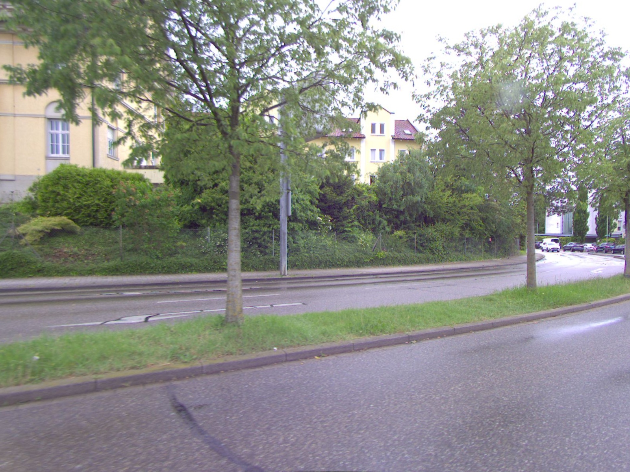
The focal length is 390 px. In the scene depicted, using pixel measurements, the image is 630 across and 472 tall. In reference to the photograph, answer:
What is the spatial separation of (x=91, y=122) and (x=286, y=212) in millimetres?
9913

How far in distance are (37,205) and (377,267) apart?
14.3 meters

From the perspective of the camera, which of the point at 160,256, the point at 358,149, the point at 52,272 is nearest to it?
the point at 358,149

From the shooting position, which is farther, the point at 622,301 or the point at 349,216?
the point at 349,216

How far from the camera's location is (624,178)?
43.7ft

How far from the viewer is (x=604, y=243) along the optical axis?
60838mm

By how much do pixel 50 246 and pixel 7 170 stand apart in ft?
26.4

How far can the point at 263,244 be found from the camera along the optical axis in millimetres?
17135

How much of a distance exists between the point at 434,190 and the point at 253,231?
40.1 ft

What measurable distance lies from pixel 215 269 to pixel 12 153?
1218cm

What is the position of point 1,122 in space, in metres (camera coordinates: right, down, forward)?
(-14.74, -5.13, 19.15)

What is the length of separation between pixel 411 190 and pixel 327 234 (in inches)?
260

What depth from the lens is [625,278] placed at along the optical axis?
1249 centimetres

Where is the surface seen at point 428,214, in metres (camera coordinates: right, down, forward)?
(6.95, -1.25, 23.40)

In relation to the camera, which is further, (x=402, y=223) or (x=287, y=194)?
(x=402, y=223)

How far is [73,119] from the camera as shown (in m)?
5.64

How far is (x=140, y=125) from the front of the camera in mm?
5984

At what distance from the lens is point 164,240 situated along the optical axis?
1493 cm

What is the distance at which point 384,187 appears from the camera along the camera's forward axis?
22.9 m

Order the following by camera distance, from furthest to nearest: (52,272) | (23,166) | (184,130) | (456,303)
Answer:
(23,166) > (52,272) > (456,303) > (184,130)

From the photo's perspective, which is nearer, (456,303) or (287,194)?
(456,303)

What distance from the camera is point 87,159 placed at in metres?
19.3

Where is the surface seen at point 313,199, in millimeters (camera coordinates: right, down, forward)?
(-45, -1788, 19543)
